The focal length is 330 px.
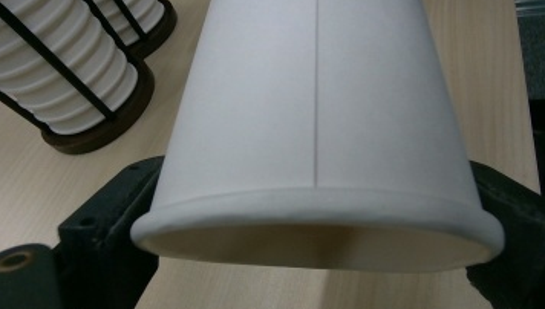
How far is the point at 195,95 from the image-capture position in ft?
0.23

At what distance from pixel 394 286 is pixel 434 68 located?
115mm

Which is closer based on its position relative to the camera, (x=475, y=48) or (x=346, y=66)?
(x=346, y=66)

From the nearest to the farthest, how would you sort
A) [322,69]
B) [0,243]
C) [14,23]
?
[322,69] < [14,23] < [0,243]

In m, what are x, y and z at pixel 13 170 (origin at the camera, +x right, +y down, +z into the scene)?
(-0.222, 0.014, 0.285)

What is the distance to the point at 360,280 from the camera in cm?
15.7

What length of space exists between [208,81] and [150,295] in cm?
15.7

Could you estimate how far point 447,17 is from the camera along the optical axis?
0.23 m

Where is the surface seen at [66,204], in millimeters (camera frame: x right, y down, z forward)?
(-150, 36, 243)

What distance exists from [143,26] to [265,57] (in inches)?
11.52

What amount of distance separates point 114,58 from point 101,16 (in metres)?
0.04

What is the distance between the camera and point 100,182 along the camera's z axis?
0.803 feet

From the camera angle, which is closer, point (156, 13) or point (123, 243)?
point (123, 243)

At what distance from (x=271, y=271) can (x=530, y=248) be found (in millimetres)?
127

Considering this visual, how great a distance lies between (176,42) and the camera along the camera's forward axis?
32.2 cm

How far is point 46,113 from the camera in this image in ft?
0.80

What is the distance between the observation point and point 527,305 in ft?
0.21

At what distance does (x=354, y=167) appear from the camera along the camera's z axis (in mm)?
53

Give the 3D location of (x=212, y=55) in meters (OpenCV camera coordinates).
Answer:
(-0.013, -0.021, 0.072)

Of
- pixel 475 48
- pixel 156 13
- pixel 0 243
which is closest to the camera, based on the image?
pixel 475 48

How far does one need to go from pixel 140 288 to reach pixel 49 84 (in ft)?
0.68

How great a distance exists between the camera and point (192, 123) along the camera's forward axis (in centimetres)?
6.7

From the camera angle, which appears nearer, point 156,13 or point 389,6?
point 389,6
